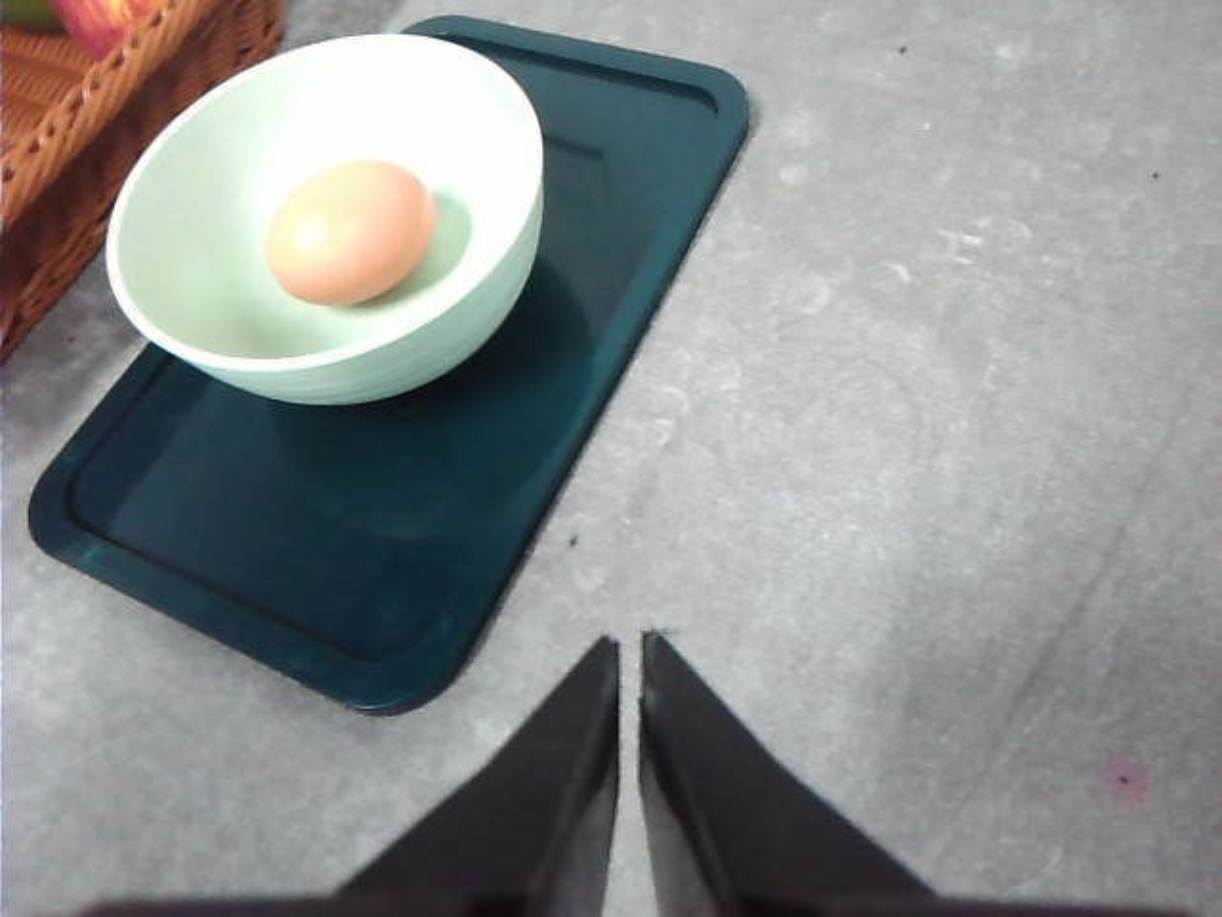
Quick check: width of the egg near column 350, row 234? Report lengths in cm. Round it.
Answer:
6 centimetres, roughly.
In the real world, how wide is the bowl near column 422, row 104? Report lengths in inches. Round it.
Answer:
Just about 5 inches.
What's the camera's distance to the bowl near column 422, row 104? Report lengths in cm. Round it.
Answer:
I'd say 30 centimetres.
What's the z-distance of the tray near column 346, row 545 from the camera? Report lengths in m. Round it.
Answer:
I'd say 0.27 metres.
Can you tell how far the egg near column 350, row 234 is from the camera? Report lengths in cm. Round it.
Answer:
About 28 centimetres.
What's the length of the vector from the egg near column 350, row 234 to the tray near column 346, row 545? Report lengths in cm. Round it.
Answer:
I'd say 10 centimetres.
